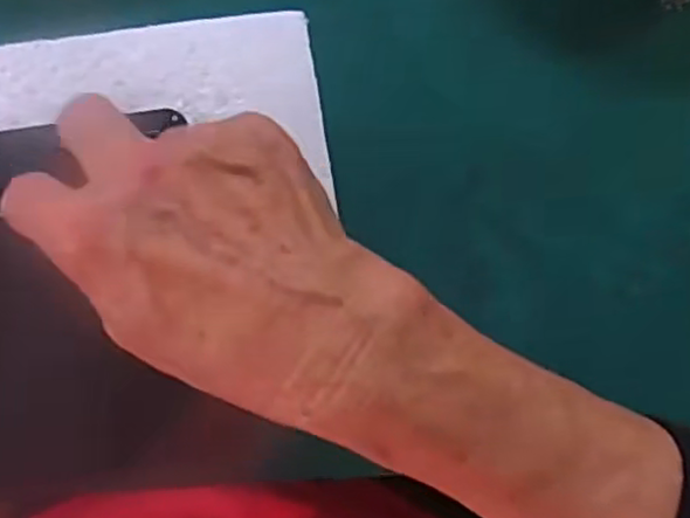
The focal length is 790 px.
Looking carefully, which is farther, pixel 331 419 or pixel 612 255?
pixel 612 255

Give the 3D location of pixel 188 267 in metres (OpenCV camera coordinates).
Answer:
(-0.043, 0.002, 0.219)

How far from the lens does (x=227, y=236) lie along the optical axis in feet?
0.729

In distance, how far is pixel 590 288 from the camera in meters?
0.351

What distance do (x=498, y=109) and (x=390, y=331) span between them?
164 millimetres

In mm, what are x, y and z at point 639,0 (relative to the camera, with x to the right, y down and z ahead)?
(134, -117, 355)

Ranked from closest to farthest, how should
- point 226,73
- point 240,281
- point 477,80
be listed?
point 240,281
point 226,73
point 477,80

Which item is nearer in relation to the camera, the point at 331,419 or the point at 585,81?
the point at 331,419

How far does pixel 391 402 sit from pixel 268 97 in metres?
0.150

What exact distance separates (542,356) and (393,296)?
139mm

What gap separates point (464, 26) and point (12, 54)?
19.0 centimetres

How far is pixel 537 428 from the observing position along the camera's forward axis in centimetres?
23.9

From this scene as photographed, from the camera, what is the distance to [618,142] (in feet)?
1.168

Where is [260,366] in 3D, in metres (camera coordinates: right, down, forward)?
(-0.024, 0.031, 0.223)

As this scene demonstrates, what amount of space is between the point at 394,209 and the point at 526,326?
79 millimetres

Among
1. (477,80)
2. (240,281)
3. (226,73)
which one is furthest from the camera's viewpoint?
(477,80)

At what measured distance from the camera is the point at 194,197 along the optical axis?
0.735ft

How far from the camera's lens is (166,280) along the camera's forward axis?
21.9cm

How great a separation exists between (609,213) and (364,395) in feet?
0.598

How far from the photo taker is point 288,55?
1.062ft

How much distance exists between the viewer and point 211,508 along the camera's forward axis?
386mm

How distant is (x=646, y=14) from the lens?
356 millimetres

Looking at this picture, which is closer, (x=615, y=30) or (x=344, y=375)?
(x=344, y=375)
